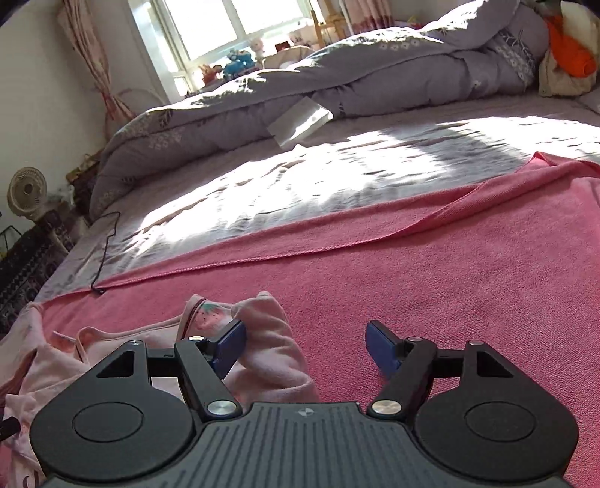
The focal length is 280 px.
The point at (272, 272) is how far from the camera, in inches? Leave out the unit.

10.3

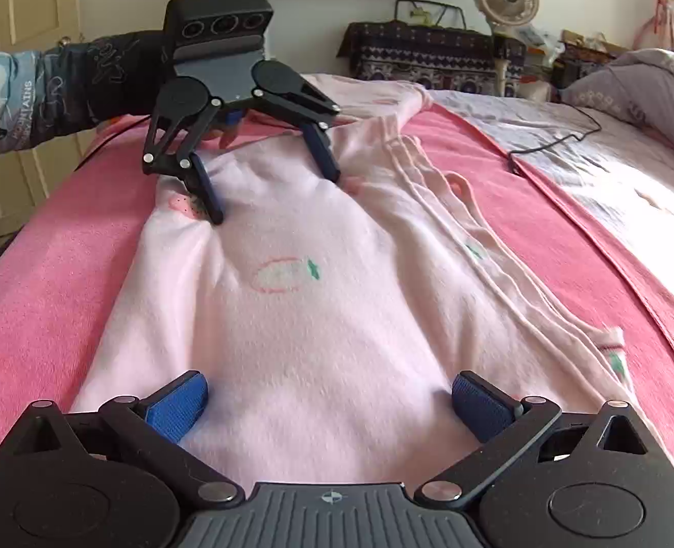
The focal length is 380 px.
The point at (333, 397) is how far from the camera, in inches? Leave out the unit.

5.4

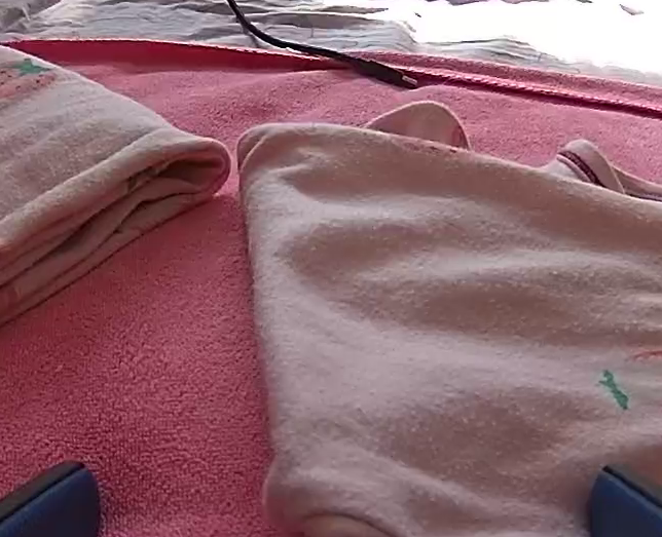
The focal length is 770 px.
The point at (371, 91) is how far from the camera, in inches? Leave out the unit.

13.1

